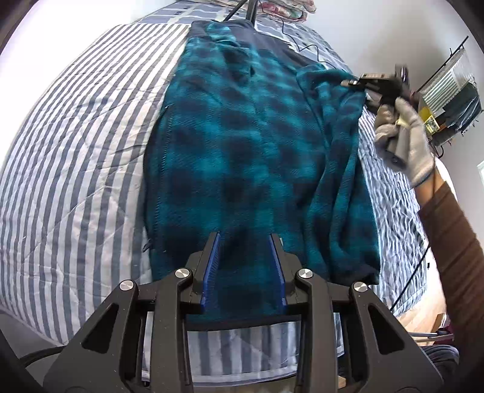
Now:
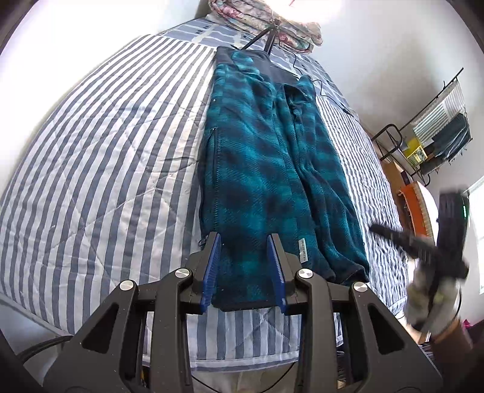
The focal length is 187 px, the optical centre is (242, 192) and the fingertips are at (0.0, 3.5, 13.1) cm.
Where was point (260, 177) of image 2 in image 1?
[221, 158]
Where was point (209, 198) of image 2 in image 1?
[153, 192]
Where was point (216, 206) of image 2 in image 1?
[159, 202]
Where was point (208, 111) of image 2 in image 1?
[168, 88]
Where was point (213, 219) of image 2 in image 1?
[154, 218]
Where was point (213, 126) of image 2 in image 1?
[167, 103]
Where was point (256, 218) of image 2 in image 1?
[211, 212]
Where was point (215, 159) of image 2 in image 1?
[163, 142]
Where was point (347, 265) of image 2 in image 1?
[353, 267]
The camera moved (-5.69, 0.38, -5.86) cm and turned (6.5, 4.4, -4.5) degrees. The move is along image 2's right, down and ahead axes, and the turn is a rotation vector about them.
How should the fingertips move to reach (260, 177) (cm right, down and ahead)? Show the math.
Match in image 1: (221, 158)
Lens distortion: small
Without the rotation = (221, 158) rotated by (-6.5, -4.4, 4.5) degrees = (209, 177)
Disparity in x = 209 - 260 = -51 px
Pixels from centre = 209 - 242 = -33 px
Depth = (focal length * move right - pixels from centre * move ahead) / disparity = (187 * (-5.69) - (-33) * (-5.86)) / (-51) = (-1064.03 - 193.38) / (-51) = -1257.41 / (-51) = 24.7 cm
Right of the camera: about 2.5 cm
Down from the camera: about -1.9 cm
From the fingertips = (right, down, depth) - fingertips = (2.5, -1.9, 24.7) - (0.0, 3.5, 13.1) = (2.5, -5.4, 11.6) cm
If I closed now, would that point be between the fingertips? no
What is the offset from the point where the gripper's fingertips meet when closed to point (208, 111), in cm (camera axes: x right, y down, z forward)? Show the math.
Match in image 1: (168, 88)
Lens distortion: too large to triangulate
Depth by eye: about 28.7 cm
Right of the camera: about -5.5 cm
Down from the camera: about -13.4 cm
From the fingertips = (right, down, depth) - fingertips = (-5.5, -13.4, 28.7) - (0.0, 3.5, 13.1) = (-5.5, -16.9, 15.6) cm
If I closed now, would that point be between the fingertips? no
